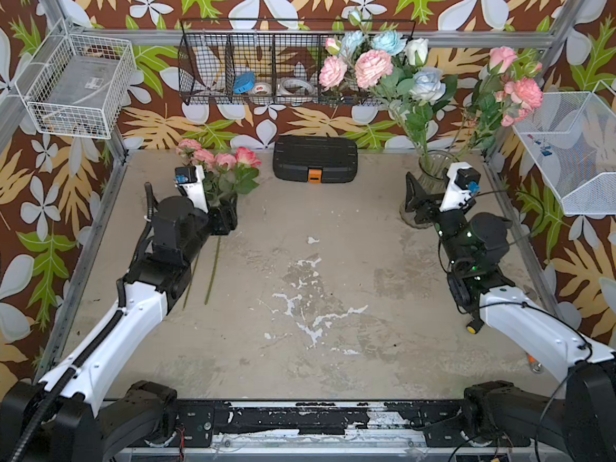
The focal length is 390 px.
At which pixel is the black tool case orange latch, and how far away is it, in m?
(299, 159), 1.146 m
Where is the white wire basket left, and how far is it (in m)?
(78, 85), 0.871 m
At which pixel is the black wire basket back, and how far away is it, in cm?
(230, 62), 98.6 cm
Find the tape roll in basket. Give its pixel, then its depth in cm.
(297, 85), 100.2 cm
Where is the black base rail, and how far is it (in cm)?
(189, 424), 75.2 cm
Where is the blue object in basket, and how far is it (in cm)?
(243, 83), 97.1 cm
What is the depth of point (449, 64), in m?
1.028
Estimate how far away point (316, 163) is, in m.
1.114
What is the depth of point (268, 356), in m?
0.846
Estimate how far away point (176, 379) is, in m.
0.817
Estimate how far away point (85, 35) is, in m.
0.929
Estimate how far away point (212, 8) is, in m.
0.911
